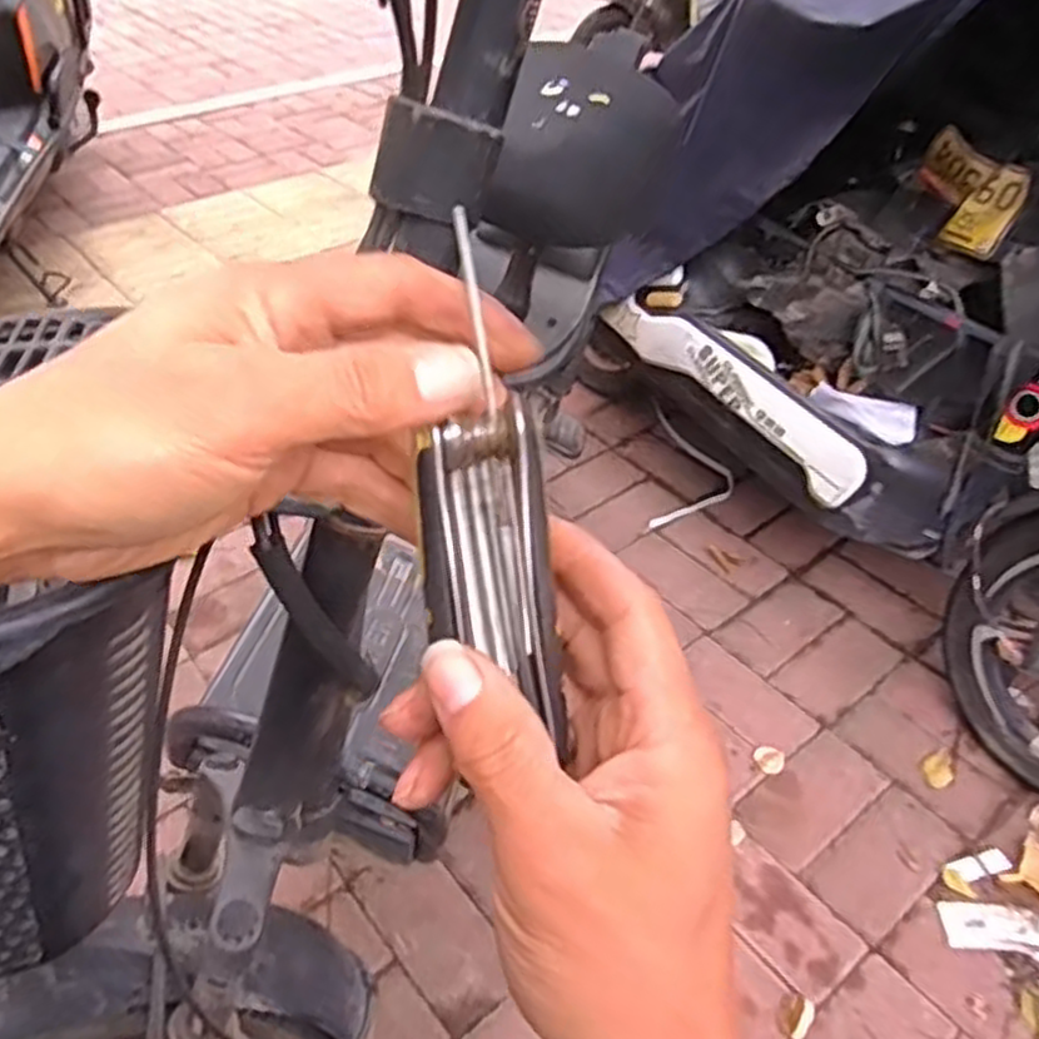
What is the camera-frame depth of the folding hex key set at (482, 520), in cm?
25.4
